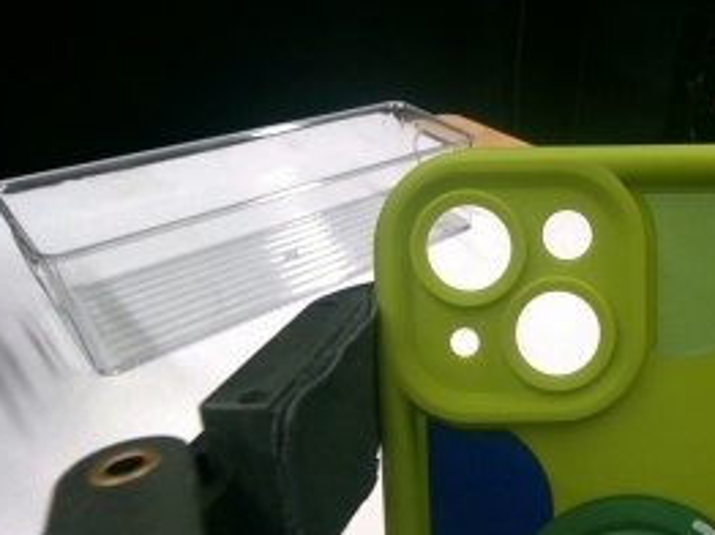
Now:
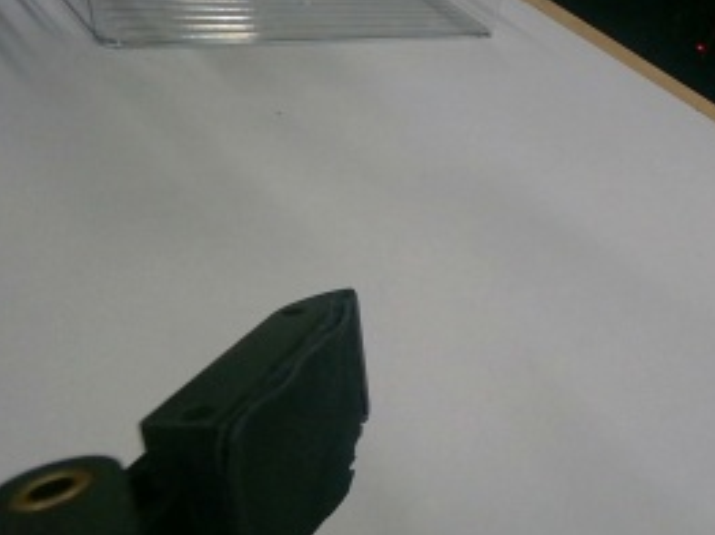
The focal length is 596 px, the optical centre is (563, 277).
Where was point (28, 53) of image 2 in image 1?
[38, 409]
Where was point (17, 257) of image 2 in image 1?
out of view
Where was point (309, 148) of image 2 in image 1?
hidden
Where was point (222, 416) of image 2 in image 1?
on the gripper
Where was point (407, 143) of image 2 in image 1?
hidden
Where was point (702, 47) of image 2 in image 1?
out of view
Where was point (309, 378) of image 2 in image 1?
on the gripper
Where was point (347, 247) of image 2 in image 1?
out of view
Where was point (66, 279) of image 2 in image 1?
out of view
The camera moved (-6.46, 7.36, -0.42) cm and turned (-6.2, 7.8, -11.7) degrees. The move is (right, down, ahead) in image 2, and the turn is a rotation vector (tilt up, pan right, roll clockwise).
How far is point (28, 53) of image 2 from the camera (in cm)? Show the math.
Match in image 1: (38, 409)
Lens distortion: small
Without the rotation = (38, 409) rotated by (6.2, -7.8, 11.7) degrees = (-133, 225)
Parallax in y = 225 - 53 = 172 px
Pixels from centre = 225 - 277 = -52 px
Depth = (focal length * move down - pixels from centre * move ahead) / parallax = (596 * 7.36 - (-52) * (-0.42)) / 172 = (4386.56 - 21.84) / 172 = 4364.72 / 172 = 25.4 cm
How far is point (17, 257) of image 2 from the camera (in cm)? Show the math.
Match in image 1: out of view, so can't triangulate
Estimated depth: about 17.8 cm
